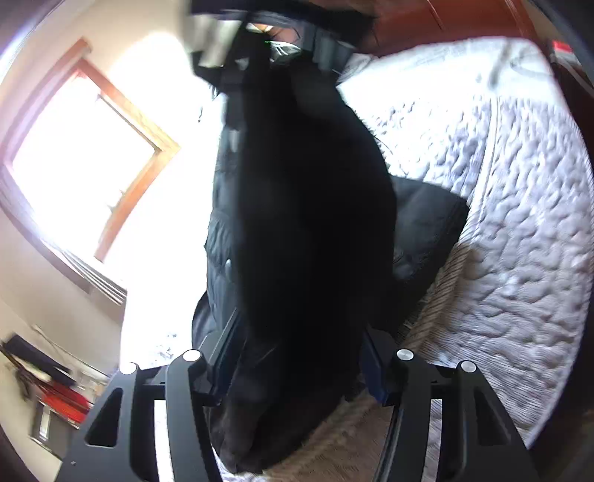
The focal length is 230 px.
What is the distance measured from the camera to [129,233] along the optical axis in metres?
1.63

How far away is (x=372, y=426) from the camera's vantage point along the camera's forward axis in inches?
5.55

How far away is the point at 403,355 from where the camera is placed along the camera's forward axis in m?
0.07

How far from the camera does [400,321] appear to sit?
0.18m

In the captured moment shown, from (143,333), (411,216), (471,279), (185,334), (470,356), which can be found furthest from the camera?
(143,333)

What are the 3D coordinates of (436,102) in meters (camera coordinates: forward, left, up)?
(0.305, -0.268, 0.290)

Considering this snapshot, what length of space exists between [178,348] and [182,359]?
0.43m

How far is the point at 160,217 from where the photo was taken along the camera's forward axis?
1740 mm

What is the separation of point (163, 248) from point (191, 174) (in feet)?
3.06

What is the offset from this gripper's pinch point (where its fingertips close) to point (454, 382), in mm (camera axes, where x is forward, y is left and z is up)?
(-73, -57, -11)

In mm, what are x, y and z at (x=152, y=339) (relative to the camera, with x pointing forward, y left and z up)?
(542, 420, -249)

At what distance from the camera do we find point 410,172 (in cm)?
26.5

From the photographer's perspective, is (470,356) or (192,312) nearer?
(470,356)

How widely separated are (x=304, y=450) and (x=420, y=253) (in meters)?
0.22

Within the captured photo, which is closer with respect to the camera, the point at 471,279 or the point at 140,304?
the point at 471,279

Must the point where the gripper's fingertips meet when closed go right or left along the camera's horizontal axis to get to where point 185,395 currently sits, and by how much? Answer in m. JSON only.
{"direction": "left", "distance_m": 0.033}

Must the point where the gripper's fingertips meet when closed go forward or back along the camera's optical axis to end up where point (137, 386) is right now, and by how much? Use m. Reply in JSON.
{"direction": "back", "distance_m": 0.075}

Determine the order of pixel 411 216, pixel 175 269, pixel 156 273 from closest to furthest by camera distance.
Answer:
pixel 411 216
pixel 175 269
pixel 156 273

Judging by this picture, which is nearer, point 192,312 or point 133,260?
point 192,312

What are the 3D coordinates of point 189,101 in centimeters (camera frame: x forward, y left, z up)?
(156.2, 96.2, 137.9)

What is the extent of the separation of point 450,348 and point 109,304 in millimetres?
2428

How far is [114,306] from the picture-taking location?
163.9 cm

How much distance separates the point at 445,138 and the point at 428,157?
0.05 m

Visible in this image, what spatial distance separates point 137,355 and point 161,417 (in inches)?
14.71

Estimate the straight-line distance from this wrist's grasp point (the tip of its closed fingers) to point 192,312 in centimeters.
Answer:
42.3

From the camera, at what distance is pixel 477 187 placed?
194mm

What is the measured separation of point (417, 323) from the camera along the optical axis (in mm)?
175
